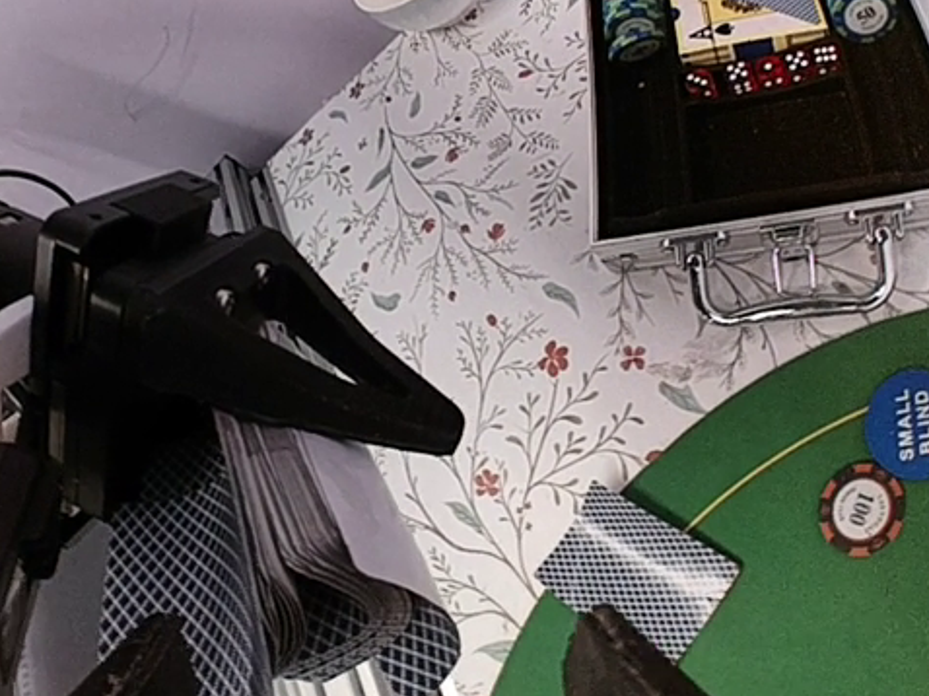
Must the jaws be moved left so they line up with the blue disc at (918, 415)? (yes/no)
no
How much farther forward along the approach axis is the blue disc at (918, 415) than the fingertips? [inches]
4.4
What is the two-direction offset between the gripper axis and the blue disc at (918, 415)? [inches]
9.2 to the right; 1.8 down
